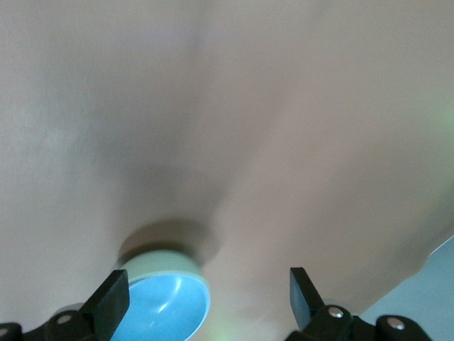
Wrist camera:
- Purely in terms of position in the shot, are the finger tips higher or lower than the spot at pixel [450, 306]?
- higher
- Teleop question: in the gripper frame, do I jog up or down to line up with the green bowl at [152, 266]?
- down
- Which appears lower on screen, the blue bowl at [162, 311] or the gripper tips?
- the blue bowl at [162, 311]
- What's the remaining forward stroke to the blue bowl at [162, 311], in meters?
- 0.222 m
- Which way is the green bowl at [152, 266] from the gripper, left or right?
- left
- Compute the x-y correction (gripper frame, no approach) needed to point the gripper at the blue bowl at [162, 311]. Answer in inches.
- 3.4 in to the left, then 6.8 in down
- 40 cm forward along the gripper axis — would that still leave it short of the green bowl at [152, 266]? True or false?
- false
